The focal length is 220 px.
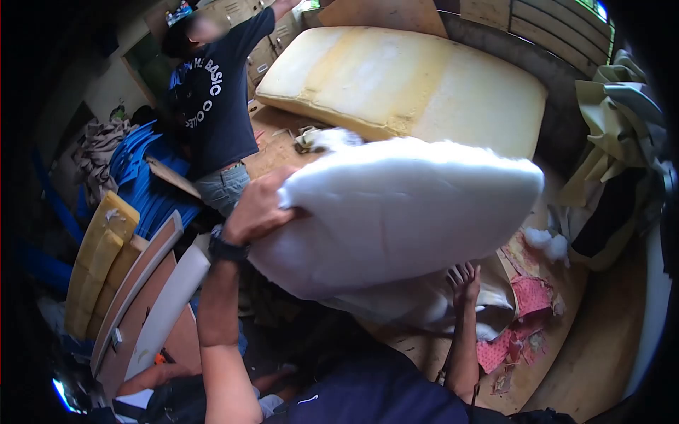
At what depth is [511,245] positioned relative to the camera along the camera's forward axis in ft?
2.148

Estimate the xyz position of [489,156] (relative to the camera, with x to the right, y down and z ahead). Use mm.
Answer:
(209, -98, 257)

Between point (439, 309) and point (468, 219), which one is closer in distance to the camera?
point (468, 219)

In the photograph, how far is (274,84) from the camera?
1.129 meters

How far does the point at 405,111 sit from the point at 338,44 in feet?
2.432

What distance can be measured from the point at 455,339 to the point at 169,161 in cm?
297.2

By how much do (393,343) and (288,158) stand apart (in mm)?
947

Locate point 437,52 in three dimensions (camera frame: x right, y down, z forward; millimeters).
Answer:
(411, -775, 686)

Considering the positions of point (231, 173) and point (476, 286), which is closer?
point (476, 286)

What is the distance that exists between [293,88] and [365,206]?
3.627 ft

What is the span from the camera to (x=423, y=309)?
0.589m

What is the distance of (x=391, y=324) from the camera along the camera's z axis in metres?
0.615

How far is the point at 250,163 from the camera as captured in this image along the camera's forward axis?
1.118 meters

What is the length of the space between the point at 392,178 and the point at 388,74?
83.0 cm

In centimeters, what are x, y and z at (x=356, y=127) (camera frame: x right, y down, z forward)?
(4.3, -39.8, 83.9)

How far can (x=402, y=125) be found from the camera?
767mm

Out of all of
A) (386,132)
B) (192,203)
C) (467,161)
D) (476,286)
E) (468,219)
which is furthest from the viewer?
(192,203)

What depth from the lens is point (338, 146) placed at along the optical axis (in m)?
0.334

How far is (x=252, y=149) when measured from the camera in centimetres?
90.1

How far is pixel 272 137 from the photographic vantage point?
1.175 m

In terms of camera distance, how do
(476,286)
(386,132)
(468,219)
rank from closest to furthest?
(468,219) < (476,286) < (386,132)

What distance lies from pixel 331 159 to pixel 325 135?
0.093m

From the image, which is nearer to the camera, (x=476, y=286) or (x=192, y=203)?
(x=476, y=286)
